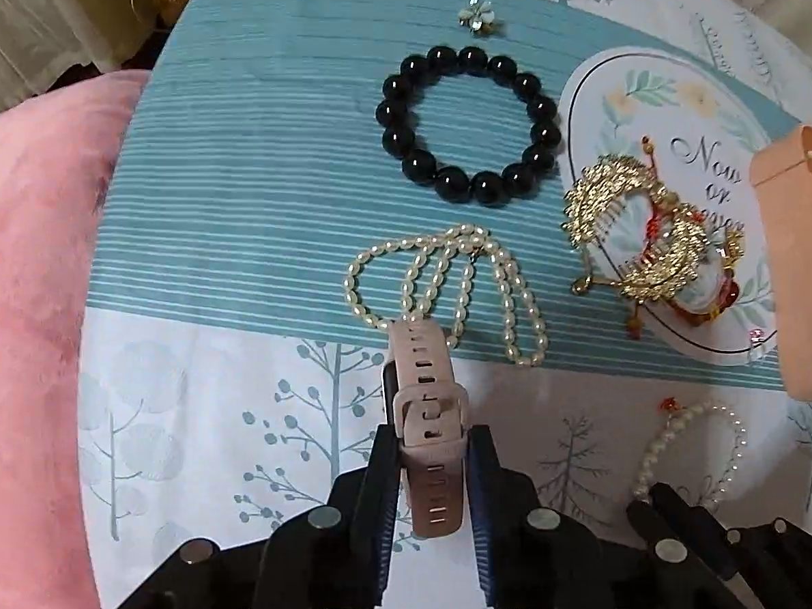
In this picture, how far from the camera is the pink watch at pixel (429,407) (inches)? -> 4.4 inches
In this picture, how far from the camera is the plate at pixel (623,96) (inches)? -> 7.7 inches
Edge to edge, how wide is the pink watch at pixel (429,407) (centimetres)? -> 2.0 centimetres
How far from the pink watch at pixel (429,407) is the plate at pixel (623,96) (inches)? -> 8.3 inches
